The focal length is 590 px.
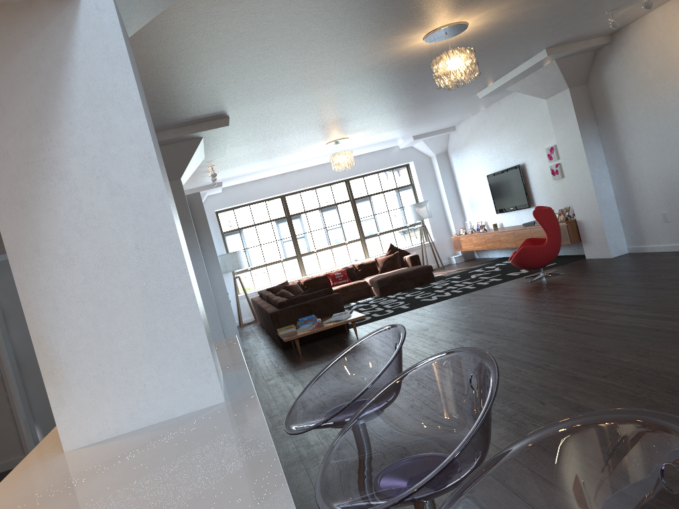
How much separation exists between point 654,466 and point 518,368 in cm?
391

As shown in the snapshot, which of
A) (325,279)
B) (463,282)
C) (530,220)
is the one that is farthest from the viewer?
(325,279)

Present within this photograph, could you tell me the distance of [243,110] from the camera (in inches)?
260

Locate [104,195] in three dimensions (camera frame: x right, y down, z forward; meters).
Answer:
(-0.88, -0.22, 2.21)

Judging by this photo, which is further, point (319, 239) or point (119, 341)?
point (319, 239)

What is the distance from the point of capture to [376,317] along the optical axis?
29.1 feet

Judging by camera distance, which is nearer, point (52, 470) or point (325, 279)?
point (52, 470)

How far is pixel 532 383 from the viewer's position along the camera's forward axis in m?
4.15

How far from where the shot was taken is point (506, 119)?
1082cm

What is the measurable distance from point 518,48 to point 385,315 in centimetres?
410

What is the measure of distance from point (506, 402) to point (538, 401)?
0.22 metres

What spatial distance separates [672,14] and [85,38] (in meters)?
6.98

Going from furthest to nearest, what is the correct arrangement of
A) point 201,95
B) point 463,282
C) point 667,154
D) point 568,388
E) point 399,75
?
point 463,282 > point 667,154 > point 399,75 > point 201,95 > point 568,388

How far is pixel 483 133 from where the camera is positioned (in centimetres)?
1180

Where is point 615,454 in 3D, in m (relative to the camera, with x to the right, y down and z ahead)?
(0.41, 0.30, 0.88)

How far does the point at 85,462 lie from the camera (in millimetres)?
1956

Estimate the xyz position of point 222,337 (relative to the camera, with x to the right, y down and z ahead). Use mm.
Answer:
(-1467, 1043, 7373)

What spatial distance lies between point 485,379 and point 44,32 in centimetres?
199

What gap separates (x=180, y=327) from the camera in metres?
2.26

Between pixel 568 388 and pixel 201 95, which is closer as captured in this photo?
pixel 568 388

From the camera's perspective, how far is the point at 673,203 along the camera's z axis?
758cm

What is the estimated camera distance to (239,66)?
5.08 m

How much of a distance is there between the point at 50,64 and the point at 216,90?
352cm
